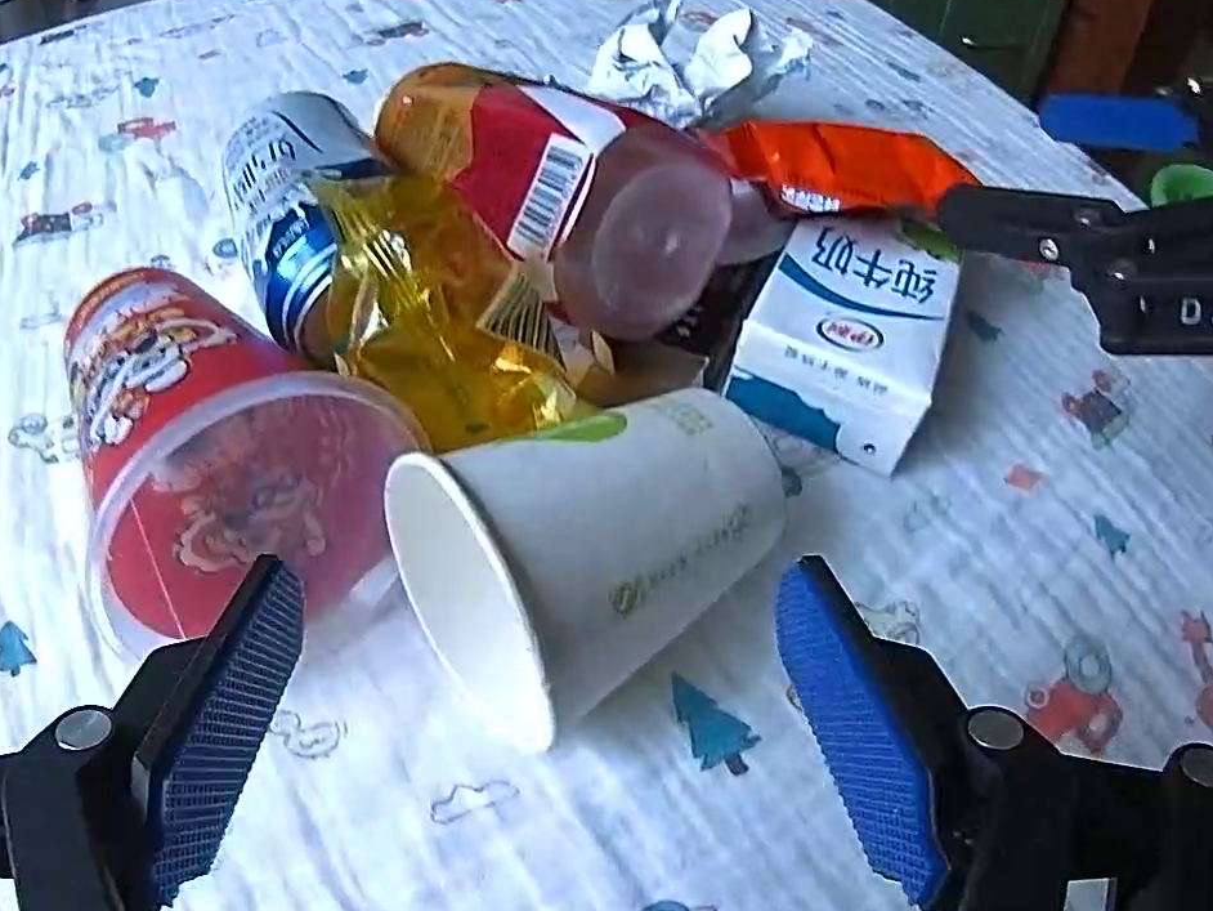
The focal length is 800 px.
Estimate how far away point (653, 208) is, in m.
0.228
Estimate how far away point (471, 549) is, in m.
0.167
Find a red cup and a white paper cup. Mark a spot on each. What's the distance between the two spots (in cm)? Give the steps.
Red cup: pixel (215, 445), depth: about 16.3 cm
White paper cup: pixel (559, 556), depth: about 15.7 cm
Offset in the image plane: about 7.8 cm
Depth offset = 16.3 - 15.7 = 0.6 cm
Total distance = sqrt(offset in the image plane^2 + depth offset^2) = sqrt(7.8^2 + 0.6^2) = 7.8 cm
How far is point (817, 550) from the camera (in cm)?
23.1
